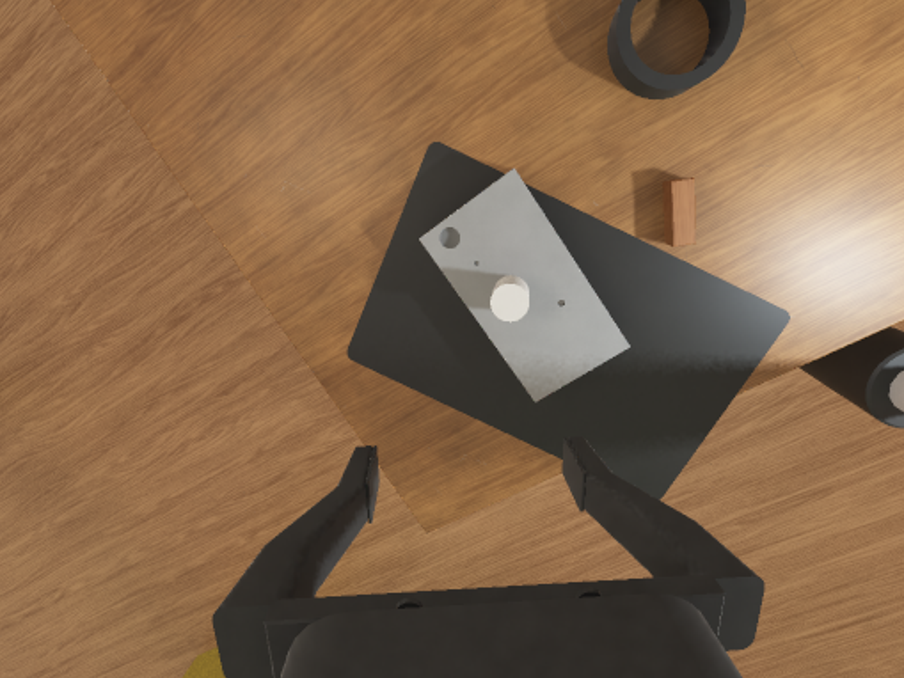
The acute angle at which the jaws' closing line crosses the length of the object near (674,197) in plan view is 82 degrees.
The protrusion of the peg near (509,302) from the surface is 4.3 centimetres.
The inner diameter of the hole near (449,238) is 2.0 centimetres.
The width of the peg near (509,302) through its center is 3.4 centimetres.
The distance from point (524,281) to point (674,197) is 15.3 centimetres.
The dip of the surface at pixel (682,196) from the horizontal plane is 0 degrees.
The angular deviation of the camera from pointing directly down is 19 degrees.
